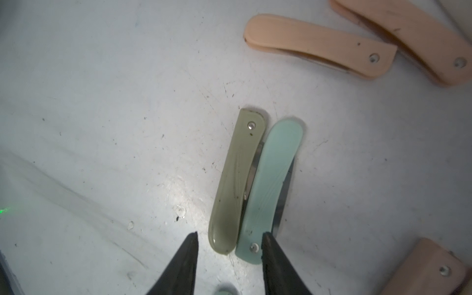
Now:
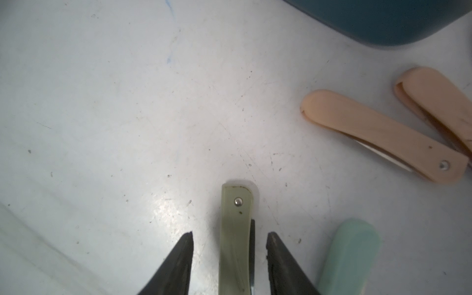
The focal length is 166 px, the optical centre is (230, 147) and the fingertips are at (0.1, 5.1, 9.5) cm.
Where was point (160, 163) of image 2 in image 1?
[137, 109]
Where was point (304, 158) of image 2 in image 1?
[253, 82]
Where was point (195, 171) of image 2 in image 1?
[164, 110]
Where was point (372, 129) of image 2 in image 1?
[306, 40]
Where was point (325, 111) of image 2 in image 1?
[263, 34]
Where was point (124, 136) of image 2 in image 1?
[108, 93]
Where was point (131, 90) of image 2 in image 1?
[110, 55]
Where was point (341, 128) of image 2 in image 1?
[278, 45]
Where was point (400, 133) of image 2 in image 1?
[331, 38]
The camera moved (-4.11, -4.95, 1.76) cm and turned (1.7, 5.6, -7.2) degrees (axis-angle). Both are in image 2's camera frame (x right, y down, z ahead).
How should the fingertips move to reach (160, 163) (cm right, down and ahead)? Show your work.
Same point in image 1: (137, 109)
Lens distortion: small
Corrected for the turn = (137, 109) rotated by (-1.7, -5.6, 7.2) degrees = (121, 99)
Shift in y = 99 − 163 = -64 px
Pixels from centre = 99 − 147 = -48 px
Depth = (focal length × move down − pixels from centre × move ahead) / shift = (166 × (-4.95) − (-48) × 1.76) / (-64) = (-821.7 − (-84.48)) / (-64) = -737.22 / (-64) = 11.5 cm
Right of the camera = (x − centre x) × depth / focal length = (160 − 230) × 11.5 / 166 = -4.8 cm
Down from the camera = (y − centre y) × depth / focal length = (163 − 147) × 11.5 / 166 = 1.1 cm
Offset = (right, down, depth) − fingertips = (-4.8, 1.1, 11.5) − (0.1, 5.1, 9.5) = (-4.9, -4.0, 2.0) cm
Between the fingers? no
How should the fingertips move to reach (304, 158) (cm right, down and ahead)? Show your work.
Same point in image 1: (253, 82)
Lens distortion: small
Corrected for the turn = (253, 82) rotated by (-1.7, -5.6, 7.2) degrees = (244, 91)
Shift in y = 91 − 158 = -67 px
Pixels from centre = 91 − 147 = -56 px
Depth = (focal length × move down − pixels from centre × move ahead) / shift = (166 × (-4.95) − (-56) × 1.76) / (-67) = (-821.7 − (-98.56)) / (-67) = -723.14 / (-67) = 10.8 cm
Right of the camera = (x − centre x) × depth / focal length = (304 − 230) × 10.8 / 166 = 4.8 cm
Down from the camera = (y − centre y) × depth / focal length = (158 − 147) × 10.8 / 166 = 0.7 cm
Offset = (right, down, depth) − fingertips = (4.8, 0.7, 10.8) − (0.1, 5.1, 9.5) = (4.7, -4.4, 1.3) cm
Between the fingers? no
